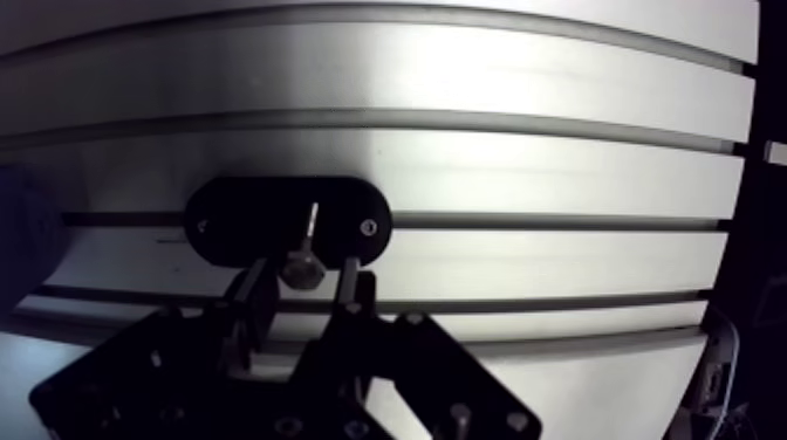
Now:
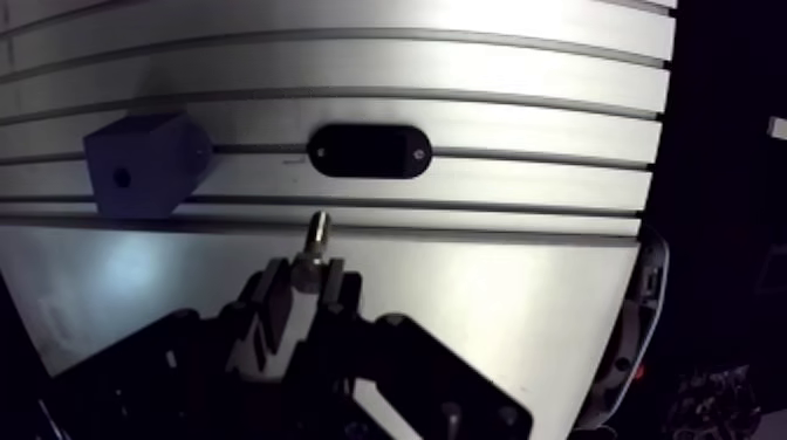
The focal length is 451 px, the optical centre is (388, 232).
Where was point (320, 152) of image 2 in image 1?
[201, 226]
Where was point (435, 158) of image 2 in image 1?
[396, 232]
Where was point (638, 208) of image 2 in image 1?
[706, 286]
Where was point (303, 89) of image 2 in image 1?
[179, 120]
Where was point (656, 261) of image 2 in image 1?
[722, 355]
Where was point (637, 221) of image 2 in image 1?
[703, 304]
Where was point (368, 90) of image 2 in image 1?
[283, 117]
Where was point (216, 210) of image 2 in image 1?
[79, 307]
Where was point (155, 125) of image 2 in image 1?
out of view
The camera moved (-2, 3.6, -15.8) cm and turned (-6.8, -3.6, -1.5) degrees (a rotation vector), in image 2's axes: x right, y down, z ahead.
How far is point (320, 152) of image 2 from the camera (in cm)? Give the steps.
In image 1: (201, 226)
Lens distortion: too large to triangulate
Estimated depth ~ 37.2 cm
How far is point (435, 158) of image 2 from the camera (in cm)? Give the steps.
In image 1: (396, 232)
Lens distortion: small
Without the rotation = (396, 232) rotated by (6.8, 3.6, 1.5) degrees = (425, 179)
Shift in y = 179 - 158 = 21 px
Pixels from centre = 179 - 232 = -53 px
Depth = (focal length * move down - pixels from centre * move ahead) / shift = (451 * 3.6 - (-53) * (-15.8)) / 21 = (1623.6 - 837.4) / 21 = 786.2 / 21 = 37.4 cm
